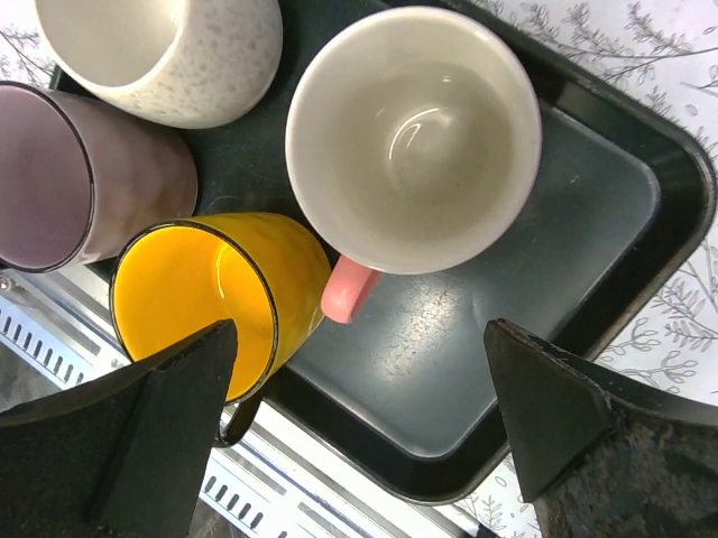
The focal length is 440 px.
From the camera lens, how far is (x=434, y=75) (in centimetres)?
15.9

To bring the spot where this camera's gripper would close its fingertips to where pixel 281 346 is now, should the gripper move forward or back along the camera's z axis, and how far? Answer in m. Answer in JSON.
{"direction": "forward", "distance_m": 0.043}

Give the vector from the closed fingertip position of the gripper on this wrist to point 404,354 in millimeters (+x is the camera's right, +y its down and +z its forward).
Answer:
(26, 30, 116)

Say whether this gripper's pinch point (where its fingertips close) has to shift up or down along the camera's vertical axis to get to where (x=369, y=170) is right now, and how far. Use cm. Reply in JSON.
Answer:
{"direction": "up", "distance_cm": 6.1}

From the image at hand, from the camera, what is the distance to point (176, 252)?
223 millimetres

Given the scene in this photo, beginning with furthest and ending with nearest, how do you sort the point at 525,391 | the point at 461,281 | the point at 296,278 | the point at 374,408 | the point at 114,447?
the point at 374,408
the point at 461,281
the point at 296,278
the point at 525,391
the point at 114,447

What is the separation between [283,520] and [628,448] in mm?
307

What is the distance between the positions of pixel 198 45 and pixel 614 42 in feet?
0.616

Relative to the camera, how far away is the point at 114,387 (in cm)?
8.6

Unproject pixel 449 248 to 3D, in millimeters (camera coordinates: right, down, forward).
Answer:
(29, -9, 150)

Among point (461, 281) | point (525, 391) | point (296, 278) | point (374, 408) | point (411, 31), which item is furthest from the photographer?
point (374, 408)

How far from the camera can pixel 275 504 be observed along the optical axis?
31.5 cm

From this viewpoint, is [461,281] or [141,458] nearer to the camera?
[141,458]

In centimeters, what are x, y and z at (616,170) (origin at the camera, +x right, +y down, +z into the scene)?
(12.5, -5.1, 21.5)

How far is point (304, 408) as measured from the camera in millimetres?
273

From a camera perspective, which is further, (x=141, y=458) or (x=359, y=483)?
(x=359, y=483)

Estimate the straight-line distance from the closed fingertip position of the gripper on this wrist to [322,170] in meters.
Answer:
0.058

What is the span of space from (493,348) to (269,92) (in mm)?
195

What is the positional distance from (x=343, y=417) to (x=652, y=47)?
25.7 cm

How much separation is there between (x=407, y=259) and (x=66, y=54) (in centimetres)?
17.2

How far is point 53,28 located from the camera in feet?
0.609

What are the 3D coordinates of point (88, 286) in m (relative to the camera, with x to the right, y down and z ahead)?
(-0.201, 0.009, 0.318)

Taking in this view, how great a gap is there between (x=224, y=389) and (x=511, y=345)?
0.087 m

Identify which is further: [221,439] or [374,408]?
[374,408]

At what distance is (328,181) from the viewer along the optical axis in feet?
0.525

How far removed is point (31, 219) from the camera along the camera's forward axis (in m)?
0.238

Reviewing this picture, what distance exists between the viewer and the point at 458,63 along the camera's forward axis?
14.1cm
